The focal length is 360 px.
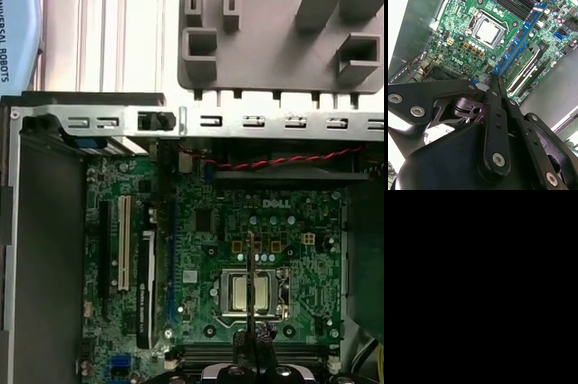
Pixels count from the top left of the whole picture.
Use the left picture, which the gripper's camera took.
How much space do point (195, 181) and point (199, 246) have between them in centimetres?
6.2

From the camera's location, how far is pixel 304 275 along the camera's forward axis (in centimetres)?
32.9

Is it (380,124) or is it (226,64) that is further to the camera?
(226,64)

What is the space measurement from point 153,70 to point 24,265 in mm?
225

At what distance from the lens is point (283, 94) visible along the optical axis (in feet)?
1.165

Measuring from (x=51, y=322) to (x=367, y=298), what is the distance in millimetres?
254

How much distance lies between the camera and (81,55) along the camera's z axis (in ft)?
1.234

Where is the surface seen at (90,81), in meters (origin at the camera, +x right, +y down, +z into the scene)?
(-0.101, -0.109, 0.373)

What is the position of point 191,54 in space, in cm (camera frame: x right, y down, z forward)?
(0.0, -13.1, 34.8)

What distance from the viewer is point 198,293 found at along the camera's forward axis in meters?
0.336

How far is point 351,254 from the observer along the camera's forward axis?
0.328 m

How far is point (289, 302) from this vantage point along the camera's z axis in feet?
1.075

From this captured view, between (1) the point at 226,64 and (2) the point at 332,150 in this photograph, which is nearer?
(2) the point at 332,150

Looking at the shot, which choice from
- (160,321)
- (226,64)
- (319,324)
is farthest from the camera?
(226,64)

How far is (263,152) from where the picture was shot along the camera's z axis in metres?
0.200

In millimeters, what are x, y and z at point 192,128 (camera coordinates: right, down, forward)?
(1, -33, 188)

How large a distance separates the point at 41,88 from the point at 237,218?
234 mm

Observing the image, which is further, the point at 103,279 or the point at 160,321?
the point at 103,279

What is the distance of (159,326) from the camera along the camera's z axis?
0.285 m

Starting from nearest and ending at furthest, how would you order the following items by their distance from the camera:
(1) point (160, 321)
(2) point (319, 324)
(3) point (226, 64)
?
(1) point (160, 321)
(2) point (319, 324)
(3) point (226, 64)

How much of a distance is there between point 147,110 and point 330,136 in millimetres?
96

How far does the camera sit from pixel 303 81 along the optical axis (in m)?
0.351

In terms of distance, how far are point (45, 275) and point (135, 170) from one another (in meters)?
0.125
